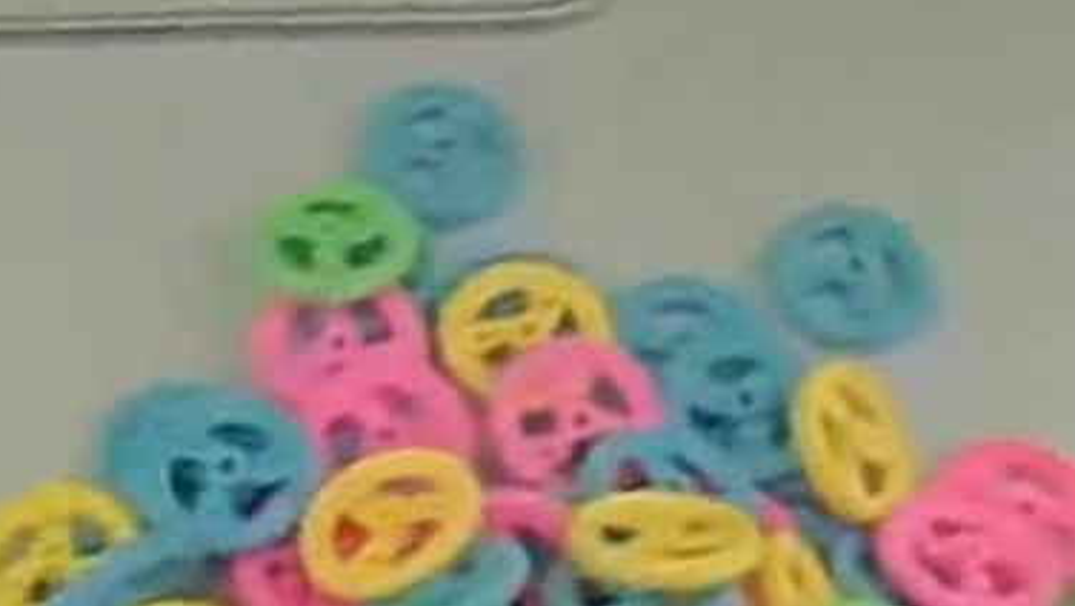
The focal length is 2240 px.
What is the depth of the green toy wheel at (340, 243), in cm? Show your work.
Edge pixels: (258, 243), (422, 243)
Actual size: about 3.0 cm
Size in the image = 422 - 258 = 164 px
Depth = focal length * actual size / size in the image = 2240 * 3.0 / 164 = 41.0 cm
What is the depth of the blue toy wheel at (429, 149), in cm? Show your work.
Edge pixels: (355, 159), (524, 159)
Actual size: about 3.2 cm
Size in the image = 524 - 355 = 169 px
Depth = focal length * actual size / size in the image = 2240 * 3.2 / 169 = 42.4 cm
